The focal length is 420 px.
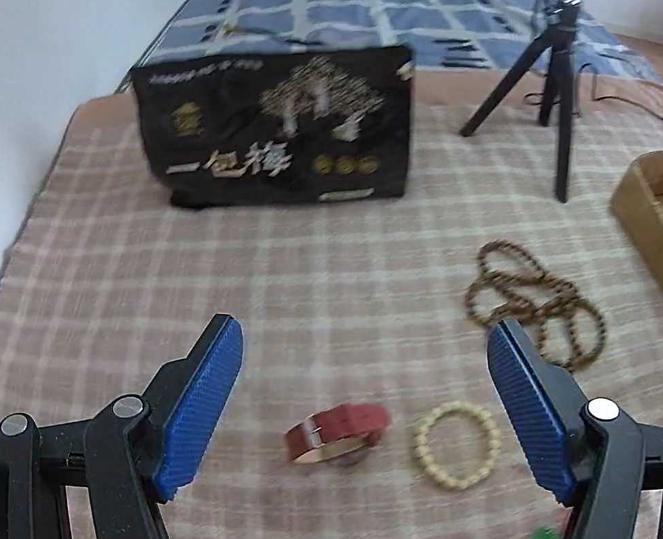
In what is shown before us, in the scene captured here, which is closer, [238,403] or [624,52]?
[238,403]

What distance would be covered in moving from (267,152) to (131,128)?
0.25 meters

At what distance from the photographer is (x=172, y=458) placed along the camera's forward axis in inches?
2.82

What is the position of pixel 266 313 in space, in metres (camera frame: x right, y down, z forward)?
(-0.051, 0.035, 0.324)

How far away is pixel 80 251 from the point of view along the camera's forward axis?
0.36 meters

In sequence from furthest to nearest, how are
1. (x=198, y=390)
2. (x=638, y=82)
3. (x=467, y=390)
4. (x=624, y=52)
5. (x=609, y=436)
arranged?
1. (x=624, y=52)
2. (x=638, y=82)
3. (x=467, y=390)
4. (x=198, y=390)
5. (x=609, y=436)

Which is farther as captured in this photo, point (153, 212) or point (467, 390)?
point (153, 212)

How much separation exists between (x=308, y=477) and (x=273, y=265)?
0.17 m

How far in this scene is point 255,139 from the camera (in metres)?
0.34

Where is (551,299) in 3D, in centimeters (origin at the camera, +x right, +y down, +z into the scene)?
(18.0, 3.0, 31.5)

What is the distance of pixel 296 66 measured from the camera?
291 millimetres

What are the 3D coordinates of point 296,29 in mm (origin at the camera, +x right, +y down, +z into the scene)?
(-66, -412, 647)

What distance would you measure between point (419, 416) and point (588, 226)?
0.25 m

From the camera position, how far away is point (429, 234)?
362mm

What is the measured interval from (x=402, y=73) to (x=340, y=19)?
1.574 feet

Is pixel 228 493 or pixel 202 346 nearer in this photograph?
pixel 202 346

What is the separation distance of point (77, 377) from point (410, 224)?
1.037 feet

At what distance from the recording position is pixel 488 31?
25.71 inches

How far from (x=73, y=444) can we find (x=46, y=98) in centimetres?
52.6

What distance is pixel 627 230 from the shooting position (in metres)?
0.34

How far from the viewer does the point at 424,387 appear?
28.5 cm

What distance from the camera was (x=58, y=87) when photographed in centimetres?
43.7

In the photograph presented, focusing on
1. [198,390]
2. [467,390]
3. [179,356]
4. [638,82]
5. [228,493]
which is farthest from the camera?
[638,82]
